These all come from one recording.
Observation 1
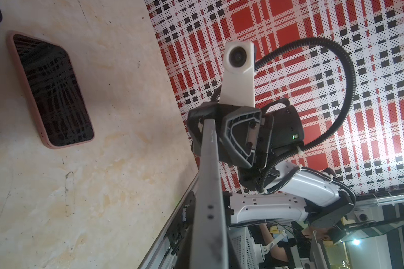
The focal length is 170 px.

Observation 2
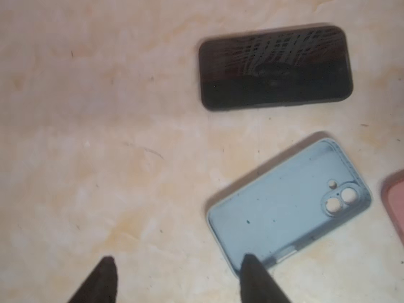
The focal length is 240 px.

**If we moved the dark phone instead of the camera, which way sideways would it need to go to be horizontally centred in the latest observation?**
left

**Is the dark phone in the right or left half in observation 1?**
left

